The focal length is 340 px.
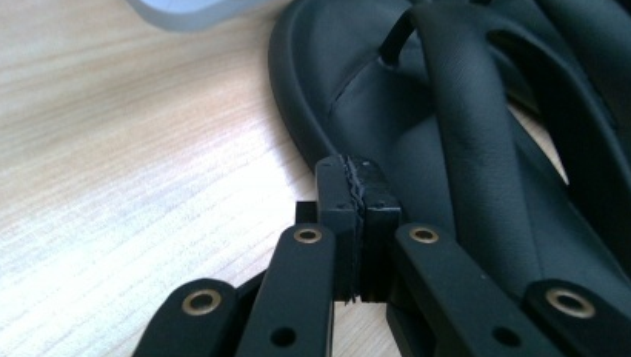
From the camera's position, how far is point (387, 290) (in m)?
0.08

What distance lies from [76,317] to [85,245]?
0.03 m

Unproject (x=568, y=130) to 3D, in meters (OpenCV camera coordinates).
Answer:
(0.106, -0.020, 0.140)

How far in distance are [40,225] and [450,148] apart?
0.507ft

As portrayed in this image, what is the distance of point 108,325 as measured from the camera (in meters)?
0.12

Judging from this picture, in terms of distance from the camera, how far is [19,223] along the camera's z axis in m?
0.12

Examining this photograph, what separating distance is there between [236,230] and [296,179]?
0.04 m

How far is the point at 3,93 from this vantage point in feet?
0.44

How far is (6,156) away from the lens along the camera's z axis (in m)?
0.13

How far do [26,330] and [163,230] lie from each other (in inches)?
2.04

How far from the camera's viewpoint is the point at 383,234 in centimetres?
8.0

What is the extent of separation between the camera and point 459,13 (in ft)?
0.43

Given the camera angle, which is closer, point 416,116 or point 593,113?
point 593,113

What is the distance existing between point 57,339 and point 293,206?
96 mm

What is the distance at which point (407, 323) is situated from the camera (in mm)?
72

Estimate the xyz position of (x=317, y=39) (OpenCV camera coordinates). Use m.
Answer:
(0.001, -0.070, 0.167)

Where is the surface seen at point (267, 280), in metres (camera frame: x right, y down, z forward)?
(-0.009, 0.019, 0.061)

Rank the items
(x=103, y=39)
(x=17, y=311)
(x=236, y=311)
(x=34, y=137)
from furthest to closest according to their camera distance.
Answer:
(x=103, y=39) > (x=34, y=137) > (x=17, y=311) > (x=236, y=311)

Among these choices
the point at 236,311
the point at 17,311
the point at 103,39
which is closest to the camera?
the point at 236,311

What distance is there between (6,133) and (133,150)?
4.6 centimetres

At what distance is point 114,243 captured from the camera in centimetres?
12.5

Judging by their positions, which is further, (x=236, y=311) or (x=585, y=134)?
(x=585, y=134)
